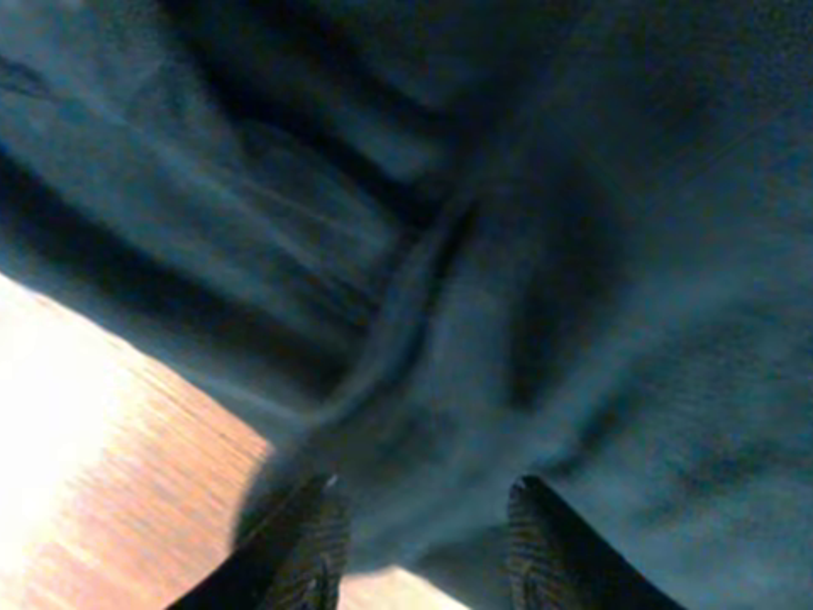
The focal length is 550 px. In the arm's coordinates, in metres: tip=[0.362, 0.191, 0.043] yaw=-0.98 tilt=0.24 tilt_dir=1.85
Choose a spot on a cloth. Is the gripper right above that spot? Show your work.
Cloth: at (527, 236)
Going straight down, the gripper lands at: (464, 384)
Offset right in the image ≈ 0.012 m
Offset up in the image ≈ 0.038 m
Image right, in the arm's axes = (cos(yaw), sin(yaw)) = (cos(-0.98), sin(-0.98)) = (0.557, -0.830)
Image up, in the arm's axes = (-sin(yaw), cos(yaw)) = (0.830, 0.557)
Move = offset right × image right + offset up × image up = 0.012 × (0.557, -0.830) + 0.038 × (0.830, 0.557) = (0.038, 0.011) m
New position = tip + move = (0.362, 0.191) + (0.038, 0.011) = (0.400, 0.202) m
Distance to move = √(0.038² + 0.011²) = 0.040 m
Lined up (within 0.02 m)? 0.040 ≥ 0.02, so no
